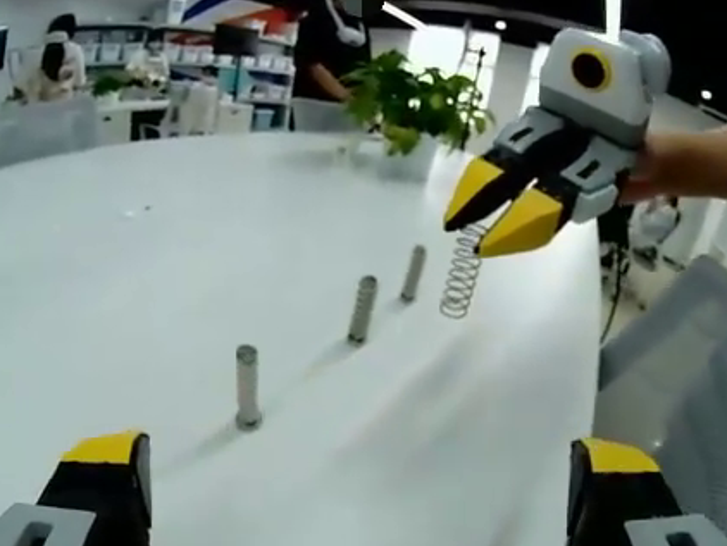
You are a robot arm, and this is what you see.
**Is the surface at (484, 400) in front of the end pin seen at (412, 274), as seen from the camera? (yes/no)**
yes

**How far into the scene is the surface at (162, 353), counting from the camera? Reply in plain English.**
The distance between the lens and the surface at (162, 353) is 0.235 m.

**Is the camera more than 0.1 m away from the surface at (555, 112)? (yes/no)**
yes

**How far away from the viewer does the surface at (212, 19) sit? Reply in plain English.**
Measured from the camera, the surface at (212, 19) is 3.937 m away.

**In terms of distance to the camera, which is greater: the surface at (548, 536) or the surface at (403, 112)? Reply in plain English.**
Comparing the surface at (403, 112) and the surface at (548, 536), the more distant object is the surface at (403, 112).

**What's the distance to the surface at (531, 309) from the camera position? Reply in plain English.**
The z-distance from the camera to the surface at (531, 309) is 0.399 m.

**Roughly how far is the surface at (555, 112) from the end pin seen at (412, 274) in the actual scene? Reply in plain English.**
From the surface at (555, 112) to the end pin seen at (412, 274) it is 0.203 m.

